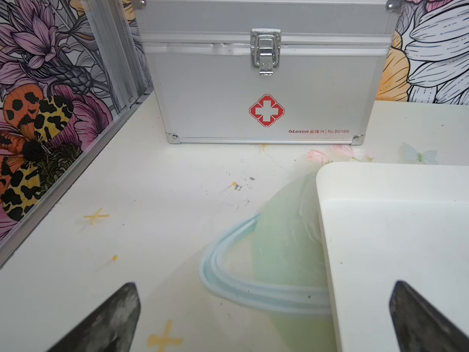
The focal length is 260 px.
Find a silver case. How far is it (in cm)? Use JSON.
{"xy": [332, 17], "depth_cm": 23.8}
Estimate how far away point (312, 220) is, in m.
0.242
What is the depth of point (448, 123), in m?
0.364
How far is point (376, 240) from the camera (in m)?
0.225
